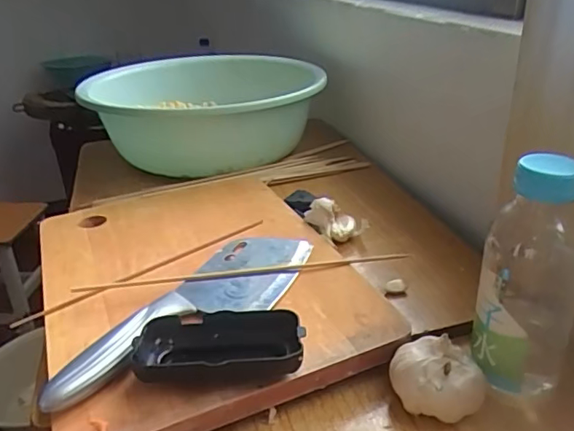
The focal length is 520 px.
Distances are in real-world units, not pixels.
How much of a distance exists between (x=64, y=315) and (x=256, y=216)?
0.188 m

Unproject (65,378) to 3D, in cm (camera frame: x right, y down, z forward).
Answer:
(-13.0, 9.7, 32.1)

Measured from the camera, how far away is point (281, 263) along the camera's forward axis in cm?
44.0

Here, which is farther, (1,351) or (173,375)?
(1,351)

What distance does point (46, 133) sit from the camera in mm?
1017

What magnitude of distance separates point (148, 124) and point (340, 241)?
0.213m

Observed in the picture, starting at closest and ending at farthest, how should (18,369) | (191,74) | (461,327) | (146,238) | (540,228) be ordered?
(540,228)
(461,327)
(146,238)
(191,74)
(18,369)

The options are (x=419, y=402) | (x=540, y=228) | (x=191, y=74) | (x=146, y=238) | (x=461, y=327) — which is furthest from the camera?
(x=191, y=74)

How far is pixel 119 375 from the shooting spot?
339mm

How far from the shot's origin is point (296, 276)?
0.429 meters

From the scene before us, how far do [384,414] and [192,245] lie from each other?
219mm

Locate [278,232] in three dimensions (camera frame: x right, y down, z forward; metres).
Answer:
(-0.007, 0.016, 0.493)

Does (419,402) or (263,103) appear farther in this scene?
(263,103)

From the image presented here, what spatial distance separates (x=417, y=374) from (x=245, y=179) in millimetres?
319

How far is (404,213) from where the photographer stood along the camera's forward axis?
55.1 cm

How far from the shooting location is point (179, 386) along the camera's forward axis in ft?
1.074

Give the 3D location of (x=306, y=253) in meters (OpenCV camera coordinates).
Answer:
(0.017, 0.033, 0.454)

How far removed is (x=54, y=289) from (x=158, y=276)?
2.97 inches

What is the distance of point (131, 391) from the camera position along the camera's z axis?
0.333 m

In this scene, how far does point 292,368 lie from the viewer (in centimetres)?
32.7

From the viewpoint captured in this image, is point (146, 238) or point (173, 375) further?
point (146, 238)

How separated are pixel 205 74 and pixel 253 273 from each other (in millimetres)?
334

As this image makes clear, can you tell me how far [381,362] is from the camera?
36.5cm
